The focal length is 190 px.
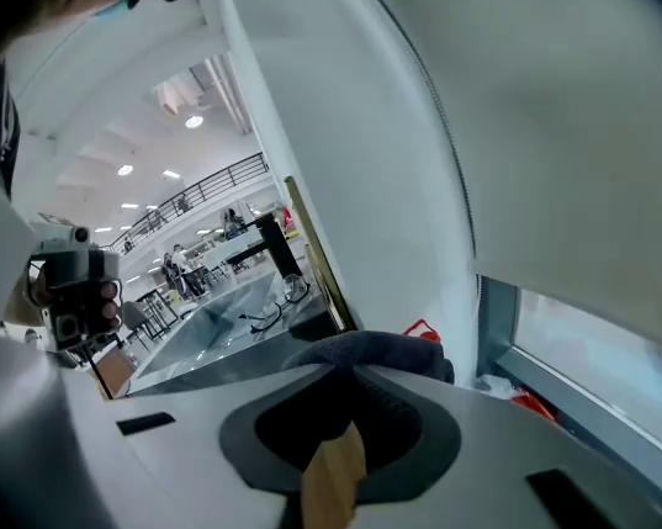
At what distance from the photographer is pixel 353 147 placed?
0.21 metres

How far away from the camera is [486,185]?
0.19 meters

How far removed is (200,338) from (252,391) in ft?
2.14

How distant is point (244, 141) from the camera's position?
620.0cm

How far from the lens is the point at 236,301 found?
0.70 m

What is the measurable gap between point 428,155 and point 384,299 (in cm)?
22.2

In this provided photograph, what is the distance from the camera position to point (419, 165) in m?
0.23

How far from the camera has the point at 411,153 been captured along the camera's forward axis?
8.88 inches

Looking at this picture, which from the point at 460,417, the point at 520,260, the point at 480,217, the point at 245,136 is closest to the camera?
the point at 460,417

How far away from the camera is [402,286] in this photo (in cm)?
26.3

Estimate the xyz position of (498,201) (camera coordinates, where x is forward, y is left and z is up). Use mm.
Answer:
(178, -210, 84)

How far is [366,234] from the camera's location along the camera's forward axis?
0.24 metres

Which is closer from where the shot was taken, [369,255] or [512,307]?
[369,255]

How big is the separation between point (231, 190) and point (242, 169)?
949 millimetres

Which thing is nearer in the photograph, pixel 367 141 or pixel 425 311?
pixel 367 141

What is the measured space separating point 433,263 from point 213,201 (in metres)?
8.04

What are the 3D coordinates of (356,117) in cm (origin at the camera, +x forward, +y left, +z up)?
(20.5, -3.0, 18.9)

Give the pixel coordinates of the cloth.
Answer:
(376,353)
